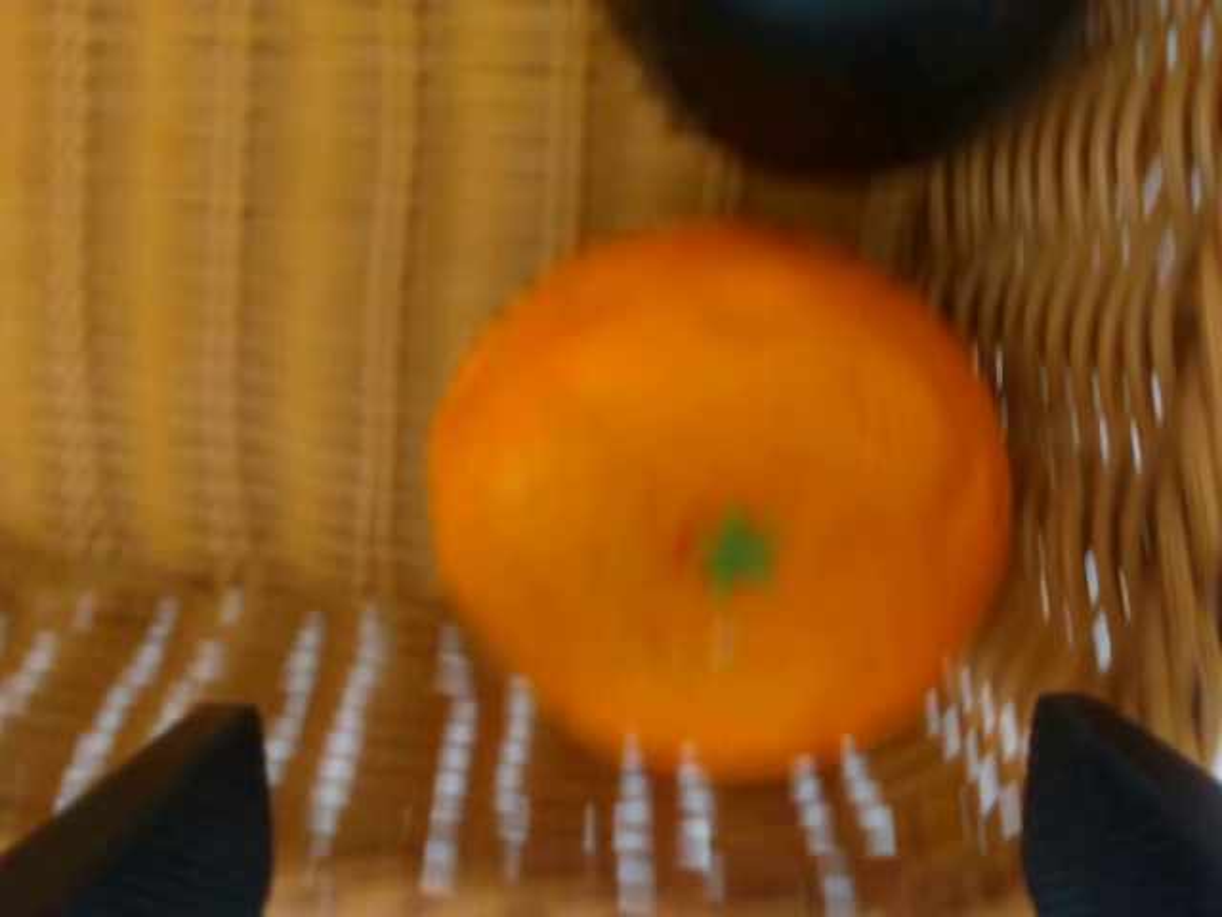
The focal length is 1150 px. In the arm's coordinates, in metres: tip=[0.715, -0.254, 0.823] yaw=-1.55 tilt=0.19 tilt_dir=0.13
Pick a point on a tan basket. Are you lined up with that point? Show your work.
Tan basket: pixel (260, 123)
Where the gripper would land: (643, 545)
Offset right in the image: about -0.064 m
Offset up in the image: about 0.072 m
Image right, in the arm's axes = (cos(yaw), sin(yaw)) = (cos(-1.55), sin(-1.55)) = (0.021, -1.000)
Image up, in the arm's axes = (-sin(yaw), cos(yaw)) = (1.000, 0.021)
Move = offset right * image right + offset up * image up = -0.064 * (0.021, -1.000) + 0.072 * (1.000, 0.021) = (0.071, 0.066) m
Goal = tip + move = (0.715, -0.254) + (0.071, 0.066) = (0.786, -0.188) m
Length of the move = sqrt(0.071^2 + 0.066^2) = 0.097 m
Lined up (within 0.02 m)? 0.097 >= 0.02, so no
